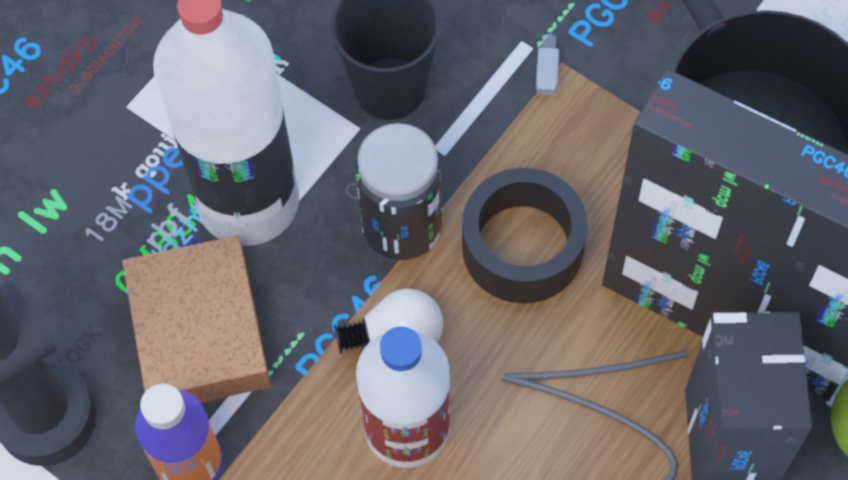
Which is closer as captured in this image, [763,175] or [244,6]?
[763,175]

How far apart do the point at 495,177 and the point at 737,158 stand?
0.304 m

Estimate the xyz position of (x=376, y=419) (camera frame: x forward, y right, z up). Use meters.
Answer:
(1.294, -0.035, -0.134)

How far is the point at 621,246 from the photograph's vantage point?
136.1 cm

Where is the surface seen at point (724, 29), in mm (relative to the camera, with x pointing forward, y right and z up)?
(1451, 251, 176)

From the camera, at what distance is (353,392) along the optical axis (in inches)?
55.53

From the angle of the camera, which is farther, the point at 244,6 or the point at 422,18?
the point at 244,6

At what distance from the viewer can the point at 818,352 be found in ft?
4.374

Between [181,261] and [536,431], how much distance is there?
12.62 inches

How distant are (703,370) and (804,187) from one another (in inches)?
7.82

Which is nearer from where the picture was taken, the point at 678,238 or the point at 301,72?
the point at 678,238

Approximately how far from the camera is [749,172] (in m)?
1.167

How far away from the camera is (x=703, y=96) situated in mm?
1192

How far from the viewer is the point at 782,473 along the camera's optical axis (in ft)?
4.328

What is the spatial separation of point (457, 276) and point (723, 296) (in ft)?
0.762

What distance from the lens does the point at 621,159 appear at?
1494 mm

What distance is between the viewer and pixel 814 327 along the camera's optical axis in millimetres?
1301
